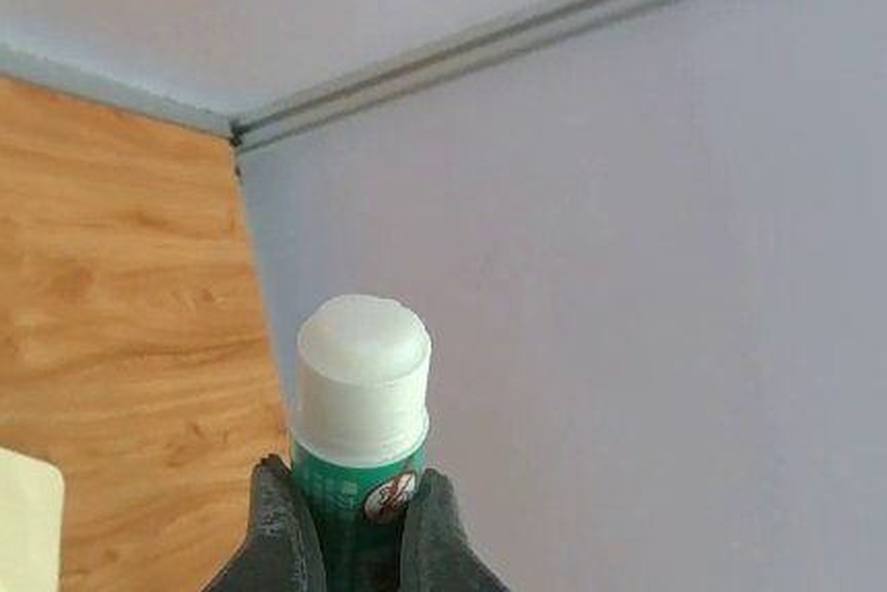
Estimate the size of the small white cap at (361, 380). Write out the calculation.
Actual span: about 2.2 cm
Opposite edges: (356, 465), (366, 296)
Apparent span = sqrt((366 - 356)^2 + (465 - 296)^2) = 169 px
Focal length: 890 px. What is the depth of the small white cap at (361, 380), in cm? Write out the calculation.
Depth = focal length * actual span / apparent span = 890 * 2.2 / 169 = 11.6 cm
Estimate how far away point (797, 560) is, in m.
0.74
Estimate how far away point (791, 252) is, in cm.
72.7
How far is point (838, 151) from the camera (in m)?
0.71
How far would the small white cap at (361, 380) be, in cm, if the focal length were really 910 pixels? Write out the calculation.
Depth = focal length * actual span / apparent span = 910 * 2.2 / 169 = 11.8 cm
